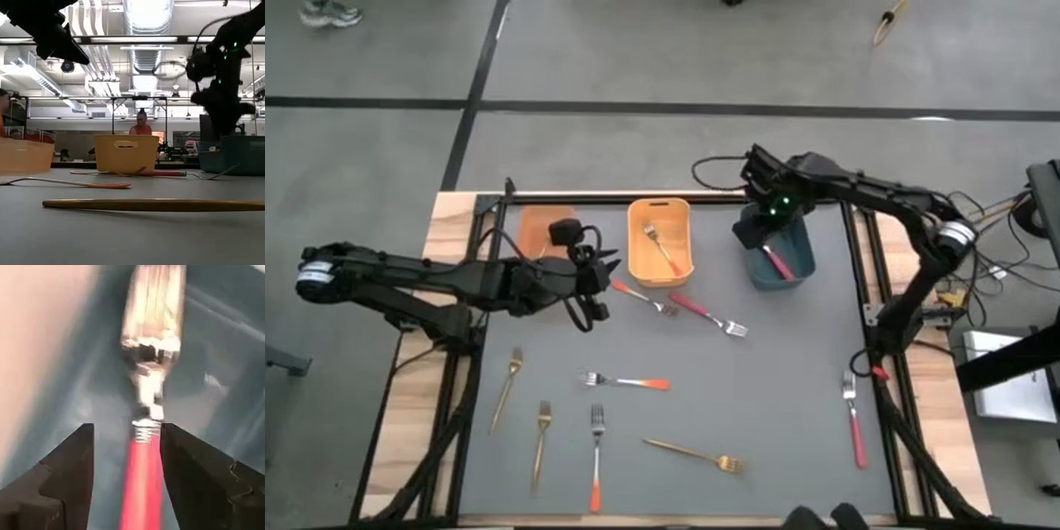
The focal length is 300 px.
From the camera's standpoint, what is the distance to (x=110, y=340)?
187 millimetres

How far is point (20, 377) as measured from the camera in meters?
0.19

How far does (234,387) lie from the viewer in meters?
0.20

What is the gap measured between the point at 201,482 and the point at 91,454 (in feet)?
0.10

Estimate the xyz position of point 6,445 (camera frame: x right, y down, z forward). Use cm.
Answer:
(-8.7, 3.3, 20.3)

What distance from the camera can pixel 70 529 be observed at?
0.205 feet

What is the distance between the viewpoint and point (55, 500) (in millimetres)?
56

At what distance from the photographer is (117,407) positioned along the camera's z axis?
19.7cm

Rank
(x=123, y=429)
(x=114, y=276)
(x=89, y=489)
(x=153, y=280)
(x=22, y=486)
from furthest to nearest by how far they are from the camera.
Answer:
(x=123, y=429) > (x=114, y=276) > (x=153, y=280) > (x=89, y=489) > (x=22, y=486)

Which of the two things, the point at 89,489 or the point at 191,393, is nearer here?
the point at 89,489

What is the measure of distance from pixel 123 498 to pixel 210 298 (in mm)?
144

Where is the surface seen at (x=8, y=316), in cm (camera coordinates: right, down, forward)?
(-7.7, -5.1, 18.2)

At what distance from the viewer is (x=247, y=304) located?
0.571 ft

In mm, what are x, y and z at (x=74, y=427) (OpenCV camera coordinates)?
(-39, 20, 200)

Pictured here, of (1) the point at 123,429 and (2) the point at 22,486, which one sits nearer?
(2) the point at 22,486

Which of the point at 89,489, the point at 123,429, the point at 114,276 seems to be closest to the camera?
the point at 89,489

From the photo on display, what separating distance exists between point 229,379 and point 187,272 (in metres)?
0.07

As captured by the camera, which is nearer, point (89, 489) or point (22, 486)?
point (22, 486)

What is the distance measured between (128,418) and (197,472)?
12.0cm

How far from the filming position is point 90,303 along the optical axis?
0.597 feet

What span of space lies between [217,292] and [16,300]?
0.12 metres

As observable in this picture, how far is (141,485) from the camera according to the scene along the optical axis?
0.19 meters

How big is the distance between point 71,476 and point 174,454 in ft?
0.13
